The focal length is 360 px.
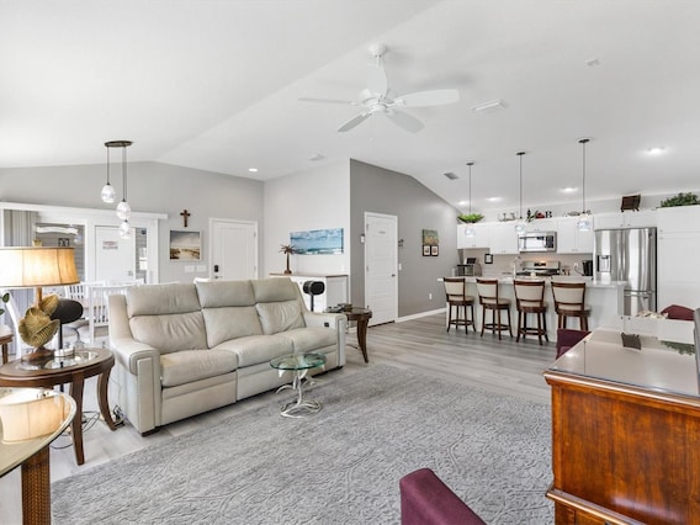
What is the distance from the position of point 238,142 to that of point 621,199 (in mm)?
7437

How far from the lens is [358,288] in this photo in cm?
657

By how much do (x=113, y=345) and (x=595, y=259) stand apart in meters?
7.69

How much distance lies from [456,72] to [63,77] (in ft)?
10.6

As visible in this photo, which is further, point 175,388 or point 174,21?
point 175,388

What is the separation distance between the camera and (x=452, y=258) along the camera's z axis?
29.5 ft

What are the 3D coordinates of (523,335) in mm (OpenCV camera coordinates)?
(2708, 1145, 5549)

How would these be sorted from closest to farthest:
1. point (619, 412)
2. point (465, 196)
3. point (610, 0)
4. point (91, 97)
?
point (619, 412)
point (610, 0)
point (91, 97)
point (465, 196)

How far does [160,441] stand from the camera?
8.66ft

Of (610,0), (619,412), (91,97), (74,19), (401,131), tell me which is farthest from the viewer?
(401,131)

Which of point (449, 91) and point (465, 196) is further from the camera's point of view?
point (465, 196)

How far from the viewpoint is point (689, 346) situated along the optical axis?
131 centimetres

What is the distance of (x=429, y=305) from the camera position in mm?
8178

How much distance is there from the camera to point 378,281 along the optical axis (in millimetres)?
6934

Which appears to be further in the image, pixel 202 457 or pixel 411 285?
pixel 411 285

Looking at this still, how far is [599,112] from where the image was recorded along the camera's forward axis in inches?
173

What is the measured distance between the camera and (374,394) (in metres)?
3.36

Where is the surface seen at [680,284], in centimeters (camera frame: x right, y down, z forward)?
(553, 36, 582)

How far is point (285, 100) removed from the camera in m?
4.13

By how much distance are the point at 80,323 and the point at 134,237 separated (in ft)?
8.04

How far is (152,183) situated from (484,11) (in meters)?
5.97

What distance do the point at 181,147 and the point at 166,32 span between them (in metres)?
3.67

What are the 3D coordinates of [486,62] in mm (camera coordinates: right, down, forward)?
(1264, -1851, 3307)
